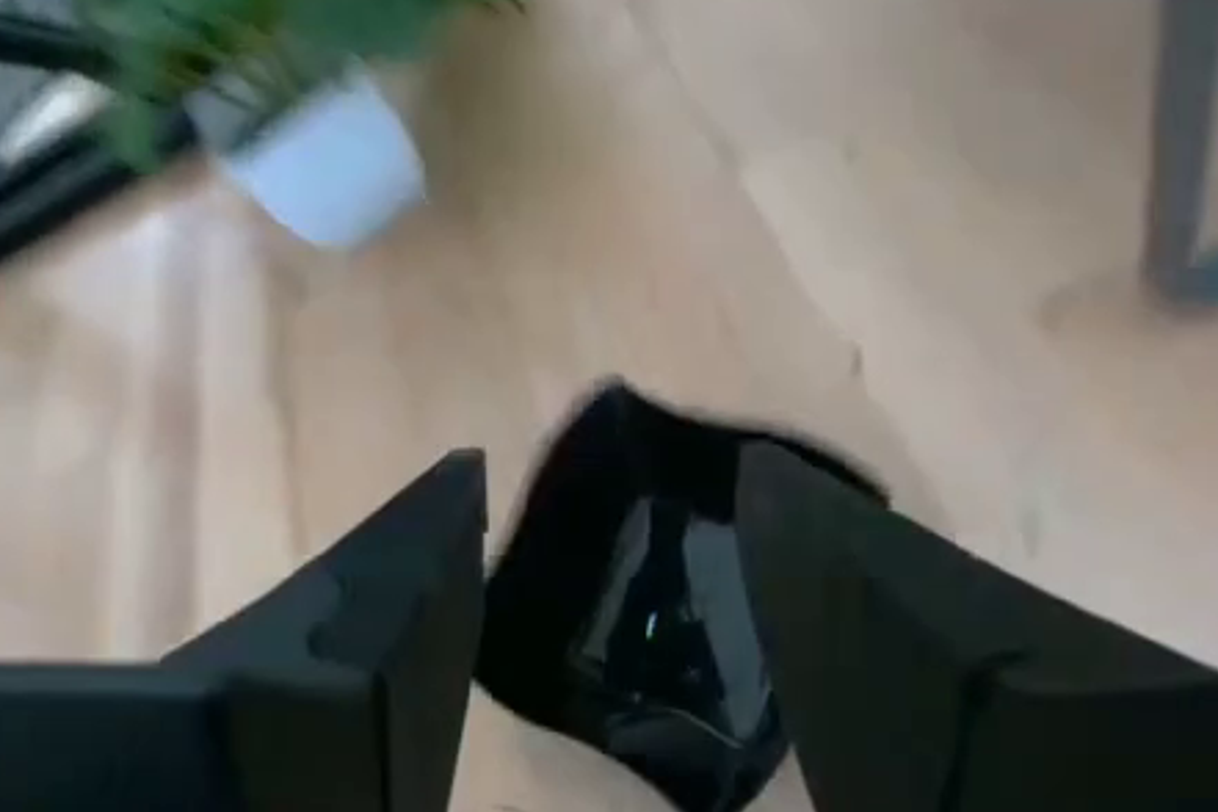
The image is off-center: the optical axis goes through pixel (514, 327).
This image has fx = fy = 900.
> in camera coordinates (x right, y down, z forward), what is the position of the potted plant? use cm.
(-9.2, -10.6, 30.7)
